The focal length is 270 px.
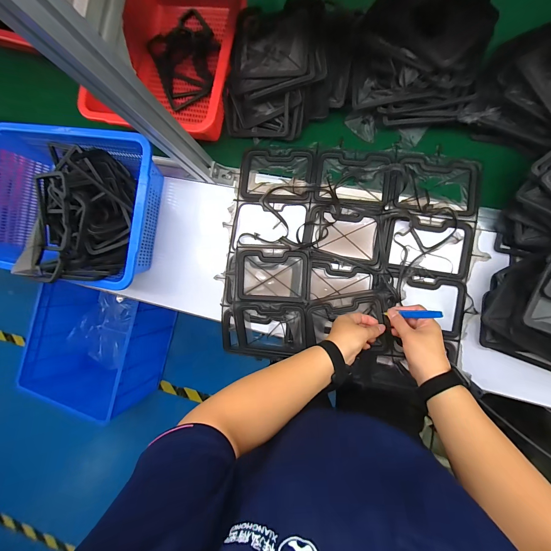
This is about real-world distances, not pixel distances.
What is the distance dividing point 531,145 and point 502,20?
0.35 m

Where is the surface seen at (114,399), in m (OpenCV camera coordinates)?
(-0.638, 0.492, 1.079)

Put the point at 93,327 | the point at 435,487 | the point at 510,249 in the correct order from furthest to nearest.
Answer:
the point at 93,327 → the point at 510,249 → the point at 435,487

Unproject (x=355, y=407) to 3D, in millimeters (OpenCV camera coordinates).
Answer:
(227, 373, 771)

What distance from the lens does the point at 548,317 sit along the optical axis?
0.39m

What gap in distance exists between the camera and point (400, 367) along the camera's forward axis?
53.7 cm

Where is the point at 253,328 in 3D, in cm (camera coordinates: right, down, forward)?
(-4.8, 11.8, 60.0)

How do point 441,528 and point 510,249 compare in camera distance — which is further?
point 510,249

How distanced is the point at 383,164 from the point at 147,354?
1.20 metres

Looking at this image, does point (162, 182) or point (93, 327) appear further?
point (93, 327)

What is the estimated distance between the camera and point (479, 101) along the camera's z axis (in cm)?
48.6

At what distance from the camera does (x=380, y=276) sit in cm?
54.3

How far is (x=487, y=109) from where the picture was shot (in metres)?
0.48

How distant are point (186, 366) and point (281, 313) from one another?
1.06 m

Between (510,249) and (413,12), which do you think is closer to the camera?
(413,12)

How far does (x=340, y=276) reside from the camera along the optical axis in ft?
1.85

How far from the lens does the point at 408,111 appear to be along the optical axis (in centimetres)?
50.7

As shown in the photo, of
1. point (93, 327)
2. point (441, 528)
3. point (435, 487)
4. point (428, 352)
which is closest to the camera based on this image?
point (441, 528)

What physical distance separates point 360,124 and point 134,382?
1266 millimetres

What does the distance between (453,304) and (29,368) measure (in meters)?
1.60

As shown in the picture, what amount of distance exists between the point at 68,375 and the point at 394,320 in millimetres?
1552

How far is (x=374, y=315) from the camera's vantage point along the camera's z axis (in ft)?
1.73

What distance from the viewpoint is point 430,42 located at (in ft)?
1.38
